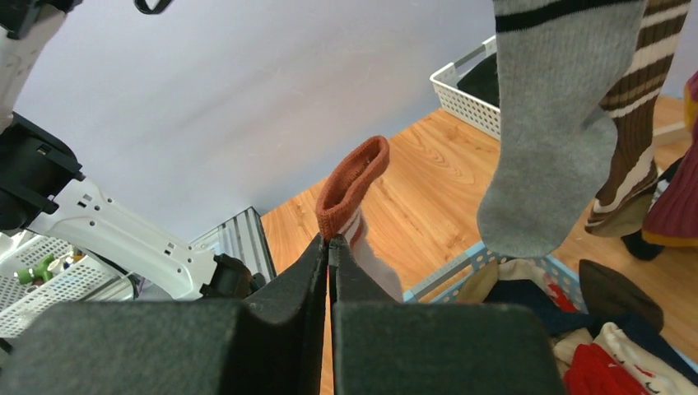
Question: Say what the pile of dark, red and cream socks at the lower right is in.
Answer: A light blue basket.

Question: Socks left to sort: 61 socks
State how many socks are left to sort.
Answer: 61 socks

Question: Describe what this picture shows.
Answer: A gripper holds a sock with a rust-red cuff above a wooden surface, with more socks hanging at the right, baskets around, and a white and black robot arm at the left.

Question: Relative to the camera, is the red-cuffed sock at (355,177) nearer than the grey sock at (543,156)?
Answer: yes

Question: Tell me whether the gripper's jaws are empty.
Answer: No, the gripper is holding a sock.

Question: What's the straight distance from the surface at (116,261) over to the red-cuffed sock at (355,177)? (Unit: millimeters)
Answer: 381

